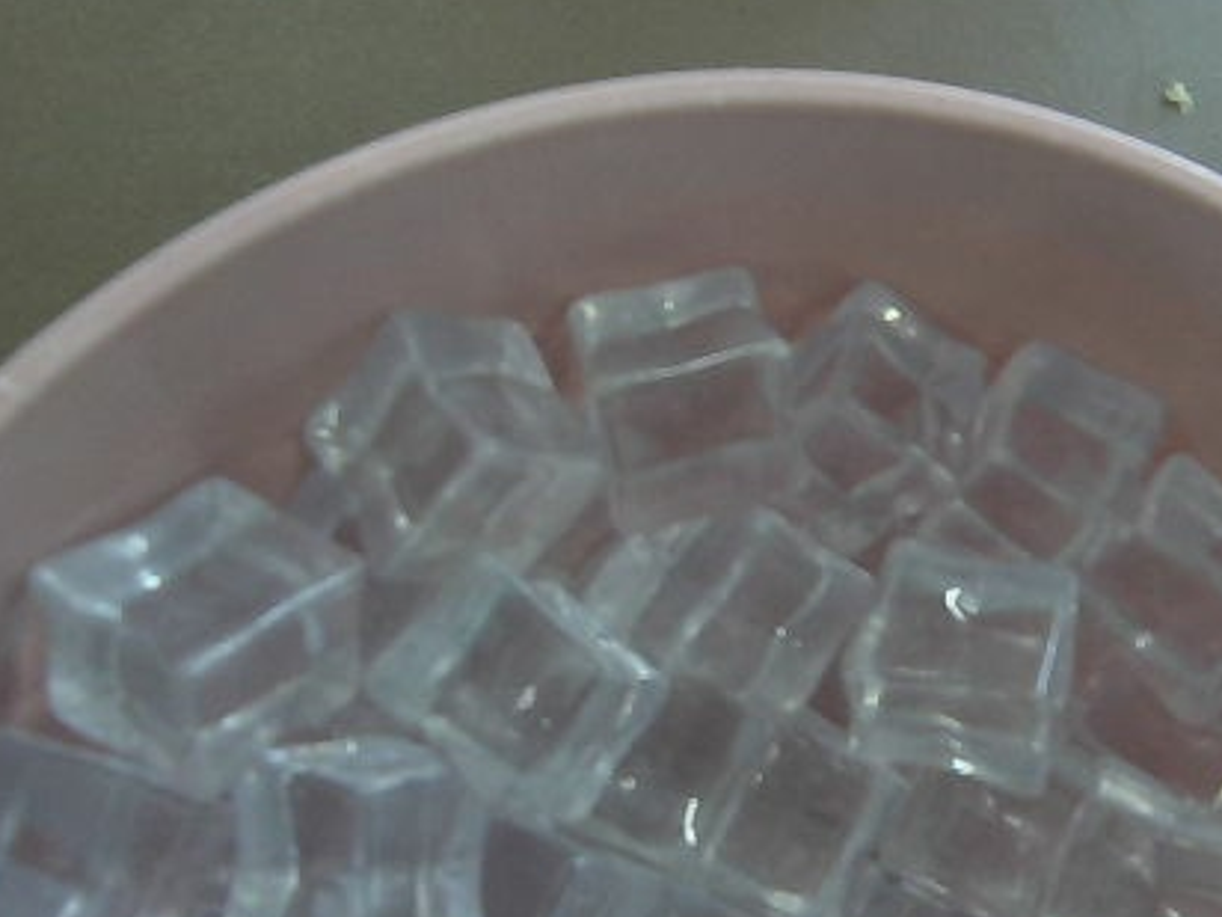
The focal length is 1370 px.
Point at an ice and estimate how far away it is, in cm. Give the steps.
Location: (203, 624)
Edges: (55, 714), (357, 563)
Span in pixels = sqrt((357 - 55)^2 + (714 - 563)^2) = 338 px
Real span ≈ 3.2 cm
Distance from the camera = focal length * real span / span in pixels = 1370 * 3.2 / 338 = 13.0 cm
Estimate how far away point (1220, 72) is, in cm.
25.8
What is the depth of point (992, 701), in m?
0.16
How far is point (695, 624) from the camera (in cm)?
15.8
